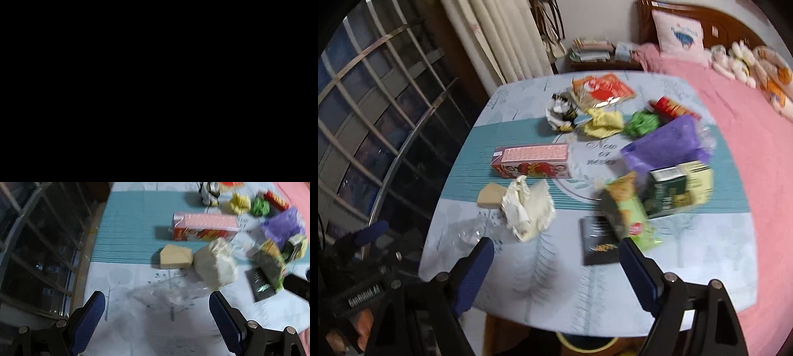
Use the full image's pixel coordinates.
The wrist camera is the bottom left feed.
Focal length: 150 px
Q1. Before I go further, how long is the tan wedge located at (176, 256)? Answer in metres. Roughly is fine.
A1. ~0.06 m

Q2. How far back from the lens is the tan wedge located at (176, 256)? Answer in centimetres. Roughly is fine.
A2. ~27 cm

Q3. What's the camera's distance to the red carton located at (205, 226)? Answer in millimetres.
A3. ~268 mm

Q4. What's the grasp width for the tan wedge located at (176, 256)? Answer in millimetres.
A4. ~43 mm

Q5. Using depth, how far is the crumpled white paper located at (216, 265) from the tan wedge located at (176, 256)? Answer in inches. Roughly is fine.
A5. ~3 in

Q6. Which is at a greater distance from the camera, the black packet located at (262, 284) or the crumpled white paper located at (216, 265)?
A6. the black packet

